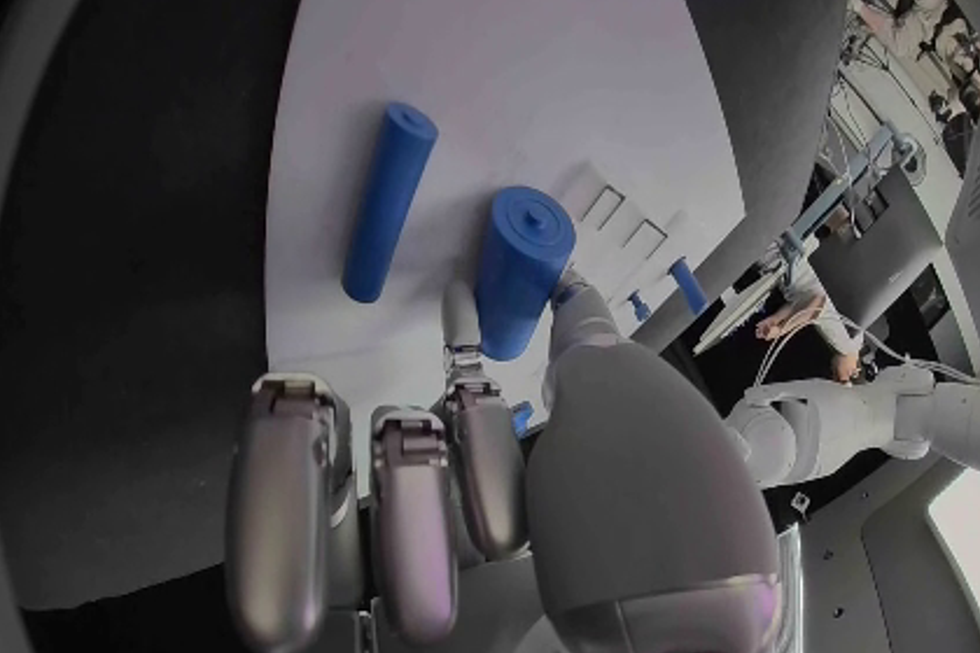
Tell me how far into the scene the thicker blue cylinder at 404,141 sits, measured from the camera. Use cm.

~6.2 centimeters

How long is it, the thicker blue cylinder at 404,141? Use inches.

~1.9 inches

